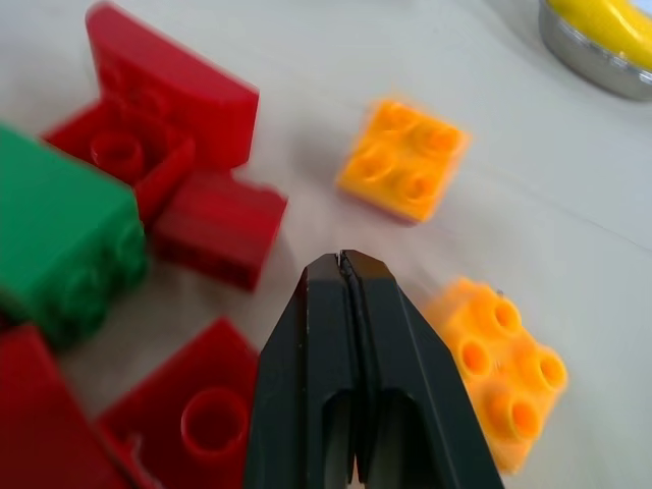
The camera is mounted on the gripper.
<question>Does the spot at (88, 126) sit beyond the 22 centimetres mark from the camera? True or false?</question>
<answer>False</answer>
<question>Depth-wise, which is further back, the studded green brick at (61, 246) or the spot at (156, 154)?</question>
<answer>The spot at (156, 154)</answer>
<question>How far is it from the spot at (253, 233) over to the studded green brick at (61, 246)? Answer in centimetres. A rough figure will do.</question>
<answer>About 5 centimetres</answer>
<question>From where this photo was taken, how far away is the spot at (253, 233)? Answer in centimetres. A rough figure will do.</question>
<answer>About 11 centimetres</answer>
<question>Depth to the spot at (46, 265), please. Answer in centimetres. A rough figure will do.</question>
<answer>About 8 centimetres</answer>
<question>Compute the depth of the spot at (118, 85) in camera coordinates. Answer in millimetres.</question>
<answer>About 123 millimetres</answer>
